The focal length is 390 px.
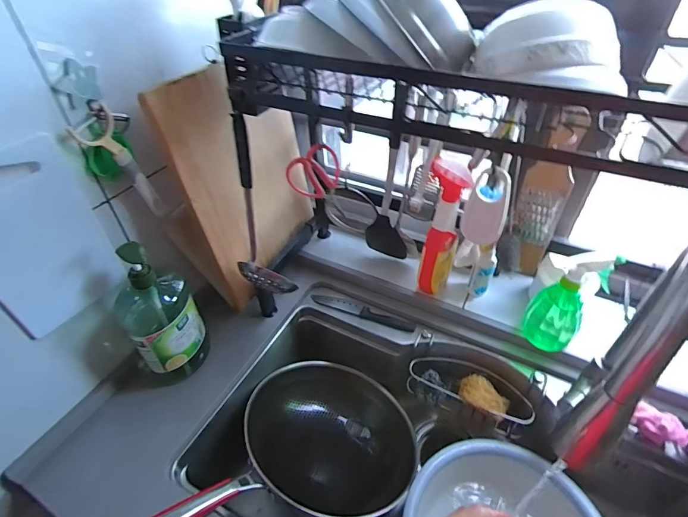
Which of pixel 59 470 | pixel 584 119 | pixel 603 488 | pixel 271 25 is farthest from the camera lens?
pixel 603 488

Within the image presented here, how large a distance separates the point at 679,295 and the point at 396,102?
1.611 feet

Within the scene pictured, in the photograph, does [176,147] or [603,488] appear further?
[603,488]

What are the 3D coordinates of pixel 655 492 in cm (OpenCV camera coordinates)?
(55.0, 41.4, 69.3)

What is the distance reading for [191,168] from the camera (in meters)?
0.61

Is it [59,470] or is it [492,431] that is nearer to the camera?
[59,470]

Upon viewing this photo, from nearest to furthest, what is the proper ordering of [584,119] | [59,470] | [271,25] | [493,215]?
[493,215]
[271,25]
[584,119]
[59,470]

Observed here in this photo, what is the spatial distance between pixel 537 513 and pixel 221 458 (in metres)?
0.69

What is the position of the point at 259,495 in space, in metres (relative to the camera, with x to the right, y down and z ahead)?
(-0.166, 0.464, 0.769)

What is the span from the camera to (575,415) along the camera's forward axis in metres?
0.39

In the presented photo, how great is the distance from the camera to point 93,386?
2.245ft

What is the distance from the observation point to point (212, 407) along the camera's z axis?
690 millimetres

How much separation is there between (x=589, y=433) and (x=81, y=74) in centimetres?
71.7

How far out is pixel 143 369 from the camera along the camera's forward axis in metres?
0.76

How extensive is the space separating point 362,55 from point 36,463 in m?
0.77

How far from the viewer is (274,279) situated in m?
0.67

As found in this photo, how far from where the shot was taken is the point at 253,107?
1.927 ft

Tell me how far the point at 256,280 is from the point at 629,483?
2.577ft

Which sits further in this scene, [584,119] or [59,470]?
[59,470]

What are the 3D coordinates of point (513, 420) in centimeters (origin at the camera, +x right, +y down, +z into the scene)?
(30.9, 29.4, 71.3)

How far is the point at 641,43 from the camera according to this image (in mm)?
523

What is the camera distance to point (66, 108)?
1.649ft

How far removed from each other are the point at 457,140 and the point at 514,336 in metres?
0.39
